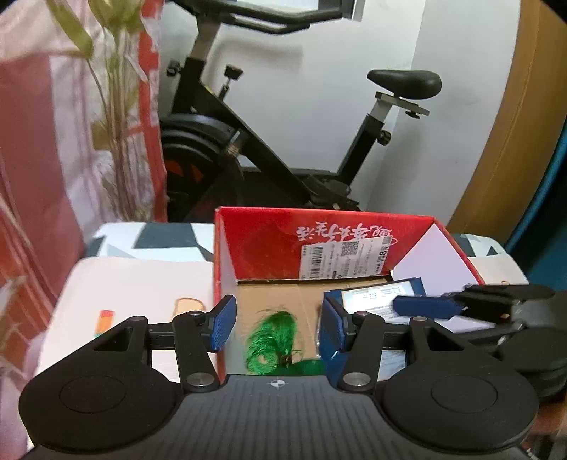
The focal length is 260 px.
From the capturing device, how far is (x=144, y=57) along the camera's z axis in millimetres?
408

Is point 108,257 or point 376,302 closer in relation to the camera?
point 376,302

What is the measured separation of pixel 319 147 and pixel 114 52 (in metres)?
0.89

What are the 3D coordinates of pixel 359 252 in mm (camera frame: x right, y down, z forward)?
(107, 18, 341)

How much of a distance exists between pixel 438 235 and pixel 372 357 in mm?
321

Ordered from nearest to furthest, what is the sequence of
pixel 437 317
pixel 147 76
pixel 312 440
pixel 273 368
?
pixel 312 440 < pixel 437 317 < pixel 273 368 < pixel 147 76

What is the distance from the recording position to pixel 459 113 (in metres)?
0.63

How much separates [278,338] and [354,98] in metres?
0.99

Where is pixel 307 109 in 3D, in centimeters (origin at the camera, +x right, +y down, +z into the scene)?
(11.4, -51.3, 95.7)

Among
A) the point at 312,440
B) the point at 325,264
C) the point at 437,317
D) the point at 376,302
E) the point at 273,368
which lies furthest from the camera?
the point at 325,264

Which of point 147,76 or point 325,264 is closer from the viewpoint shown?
point 325,264

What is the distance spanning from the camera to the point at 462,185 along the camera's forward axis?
25.50 inches

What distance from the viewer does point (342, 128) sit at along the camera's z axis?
102.0 cm

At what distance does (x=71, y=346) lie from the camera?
9.06 inches

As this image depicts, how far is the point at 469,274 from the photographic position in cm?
26.5

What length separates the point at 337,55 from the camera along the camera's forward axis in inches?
32.28

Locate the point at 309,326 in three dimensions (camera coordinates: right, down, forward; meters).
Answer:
(0.040, 0.110, 0.317)

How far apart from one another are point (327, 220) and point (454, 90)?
2.564ft

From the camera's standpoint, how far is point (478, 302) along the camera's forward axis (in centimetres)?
14.9

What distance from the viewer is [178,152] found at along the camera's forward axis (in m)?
0.74

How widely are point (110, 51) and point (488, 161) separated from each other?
2.915 feet

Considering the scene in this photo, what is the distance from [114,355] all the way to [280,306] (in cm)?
28.2

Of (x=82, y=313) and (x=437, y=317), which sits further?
(x=82, y=313)
